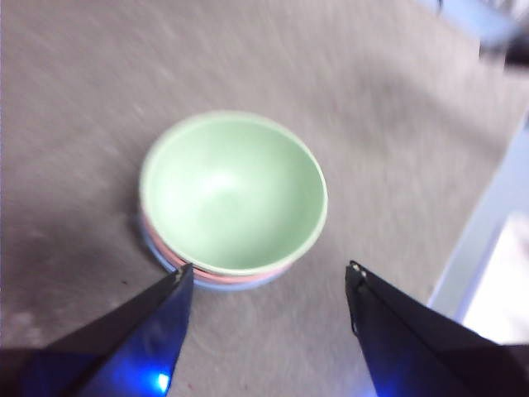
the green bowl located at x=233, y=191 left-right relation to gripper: left
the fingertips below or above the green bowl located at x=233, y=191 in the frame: below
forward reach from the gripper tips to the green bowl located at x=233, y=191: 10 inches
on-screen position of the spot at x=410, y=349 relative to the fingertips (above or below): below
